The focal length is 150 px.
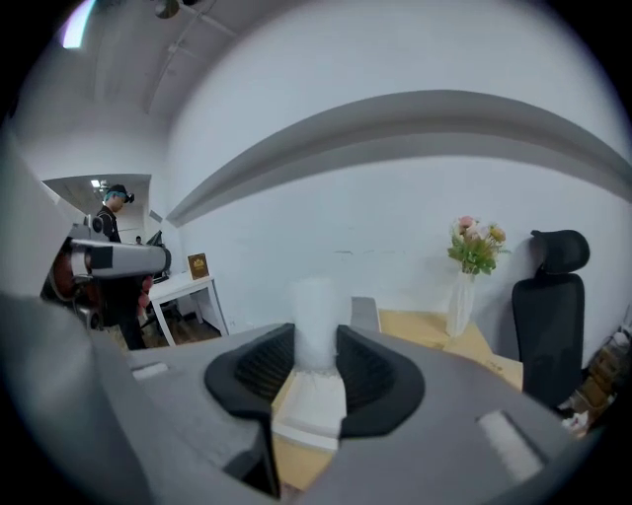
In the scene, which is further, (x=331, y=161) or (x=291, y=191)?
(x=291, y=191)

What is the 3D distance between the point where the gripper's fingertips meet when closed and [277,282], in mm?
860

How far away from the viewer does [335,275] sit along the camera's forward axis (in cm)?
74.5

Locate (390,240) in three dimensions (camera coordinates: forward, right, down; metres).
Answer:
(0.609, 0.322, -0.054)

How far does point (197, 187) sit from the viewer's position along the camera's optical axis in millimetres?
982

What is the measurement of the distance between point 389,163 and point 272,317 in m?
1.150

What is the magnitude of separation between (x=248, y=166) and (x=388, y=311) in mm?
1164

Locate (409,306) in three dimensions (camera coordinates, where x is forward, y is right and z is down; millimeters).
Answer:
(601, 426, 247)

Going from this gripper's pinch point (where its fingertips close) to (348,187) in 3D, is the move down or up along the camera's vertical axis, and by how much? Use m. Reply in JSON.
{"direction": "up", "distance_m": 0.356}

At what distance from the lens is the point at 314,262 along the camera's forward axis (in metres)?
0.787

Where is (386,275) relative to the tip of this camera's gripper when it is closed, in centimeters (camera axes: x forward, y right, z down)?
(52.8, 32.3, 5.1)

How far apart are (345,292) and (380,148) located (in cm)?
70.9

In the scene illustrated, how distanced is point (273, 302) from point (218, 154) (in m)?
1.078

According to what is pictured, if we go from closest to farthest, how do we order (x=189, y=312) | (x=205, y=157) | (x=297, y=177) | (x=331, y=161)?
(x=331, y=161) < (x=297, y=177) < (x=205, y=157) < (x=189, y=312)

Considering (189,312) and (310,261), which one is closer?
(310,261)

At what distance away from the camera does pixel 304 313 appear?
106 mm

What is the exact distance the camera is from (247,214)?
0.968m

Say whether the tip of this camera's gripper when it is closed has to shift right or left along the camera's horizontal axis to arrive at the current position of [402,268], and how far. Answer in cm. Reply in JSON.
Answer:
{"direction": "right", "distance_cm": 38.3}

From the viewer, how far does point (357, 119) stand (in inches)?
20.25

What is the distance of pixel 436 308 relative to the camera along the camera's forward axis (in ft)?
1.789

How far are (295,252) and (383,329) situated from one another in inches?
22.72

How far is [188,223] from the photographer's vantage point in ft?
4.901

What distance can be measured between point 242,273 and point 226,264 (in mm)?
226

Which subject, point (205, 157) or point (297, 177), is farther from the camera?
point (205, 157)

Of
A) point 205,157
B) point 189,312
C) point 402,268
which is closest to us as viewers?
point 402,268

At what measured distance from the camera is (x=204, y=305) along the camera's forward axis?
147.9 cm

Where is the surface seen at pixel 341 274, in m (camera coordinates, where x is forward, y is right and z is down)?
(0.730, 0.122, 0.110)
